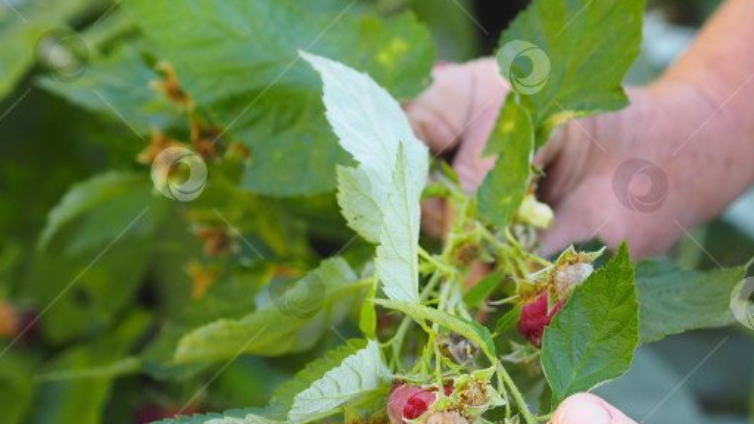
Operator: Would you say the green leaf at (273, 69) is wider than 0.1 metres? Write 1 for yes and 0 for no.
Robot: 0
